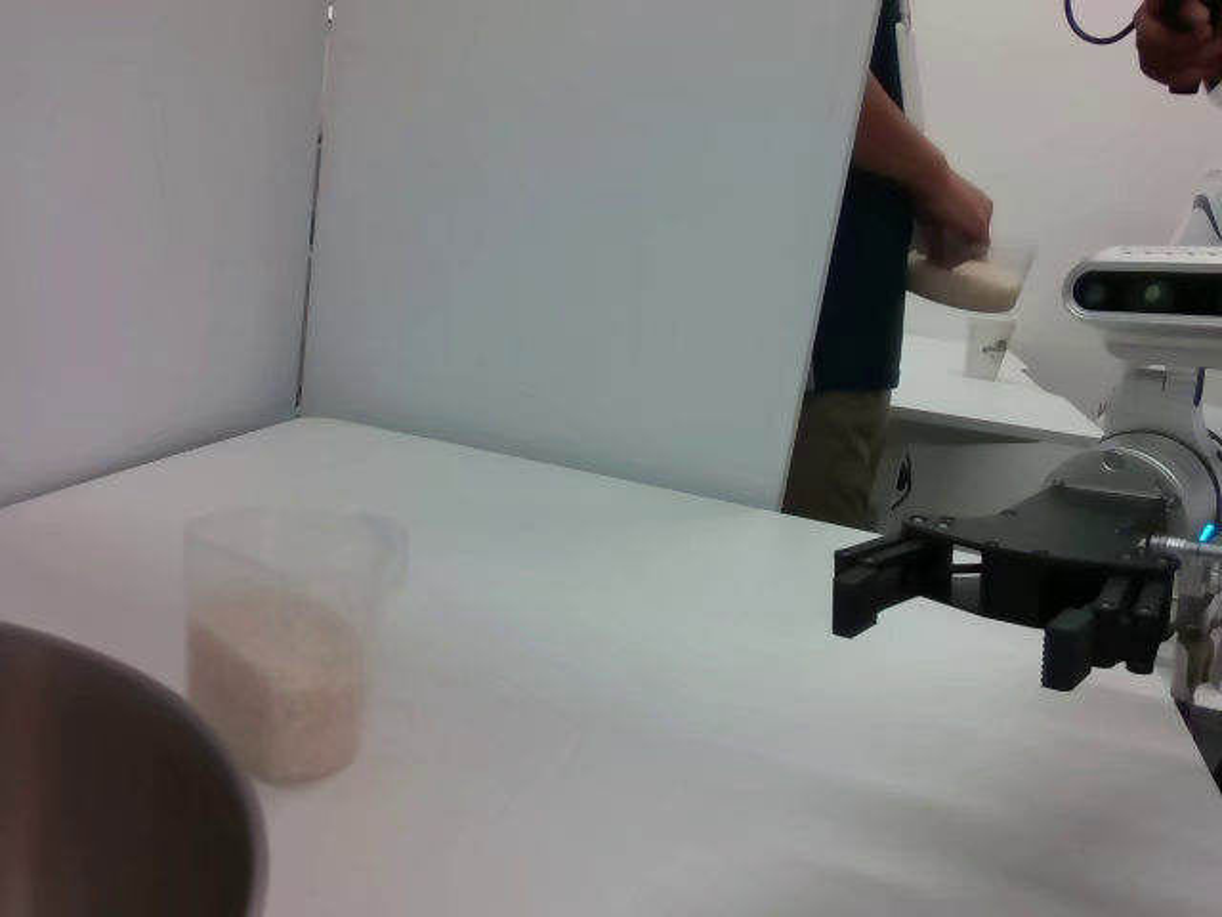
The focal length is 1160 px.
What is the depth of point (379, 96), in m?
0.84
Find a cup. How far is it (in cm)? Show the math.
Position in the image: (289, 640)
Opposite edges: (186, 641), (377, 641)
Size in the image = 377 − 186 = 191 px
True size ≈ 6.0 cm
Distance from the camera = focal length × true size ÷ size in the image = 1160 × 6.0 ÷ 191 = 36.4 cm
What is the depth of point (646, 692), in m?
0.49
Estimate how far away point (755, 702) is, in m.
0.50
